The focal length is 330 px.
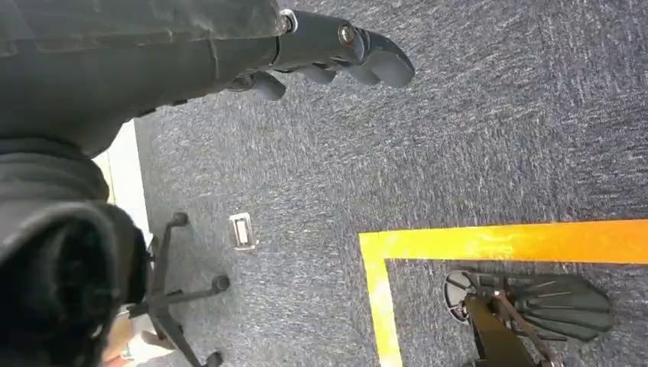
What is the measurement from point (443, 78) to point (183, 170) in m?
0.918

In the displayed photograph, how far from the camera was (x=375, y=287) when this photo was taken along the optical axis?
69.0 centimetres

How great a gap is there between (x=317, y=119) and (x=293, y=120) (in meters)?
0.080

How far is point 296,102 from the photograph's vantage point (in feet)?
2.595

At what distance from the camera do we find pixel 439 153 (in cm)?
56.9

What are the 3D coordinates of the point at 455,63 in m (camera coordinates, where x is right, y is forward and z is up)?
(0.217, 0.539, 0.198)

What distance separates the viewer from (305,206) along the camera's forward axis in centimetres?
80.2

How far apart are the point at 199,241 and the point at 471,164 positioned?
90.5 cm

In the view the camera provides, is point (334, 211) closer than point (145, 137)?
Yes

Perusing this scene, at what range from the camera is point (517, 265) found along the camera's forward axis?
50.2cm

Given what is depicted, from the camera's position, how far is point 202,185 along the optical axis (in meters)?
1.084

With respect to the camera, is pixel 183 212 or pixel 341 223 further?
pixel 183 212

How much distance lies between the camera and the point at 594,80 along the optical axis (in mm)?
436

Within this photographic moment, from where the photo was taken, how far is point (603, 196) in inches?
17.26

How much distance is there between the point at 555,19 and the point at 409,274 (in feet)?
1.522

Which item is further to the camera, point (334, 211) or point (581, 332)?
point (334, 211)

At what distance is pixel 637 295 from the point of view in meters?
0.425

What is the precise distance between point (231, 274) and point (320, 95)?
1.995 ft

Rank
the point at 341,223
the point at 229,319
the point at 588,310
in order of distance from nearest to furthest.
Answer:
the point at 588,310
the point at 341,223
the point at 229,319

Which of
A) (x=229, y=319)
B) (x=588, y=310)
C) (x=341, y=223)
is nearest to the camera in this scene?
(x=588, y=310)

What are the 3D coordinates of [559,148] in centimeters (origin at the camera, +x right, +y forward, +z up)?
(33.3, 46.3, 5.1)

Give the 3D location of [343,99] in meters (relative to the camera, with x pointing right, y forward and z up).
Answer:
(0.044, 0.697, 0.181)

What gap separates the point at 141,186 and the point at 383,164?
43.05 inches
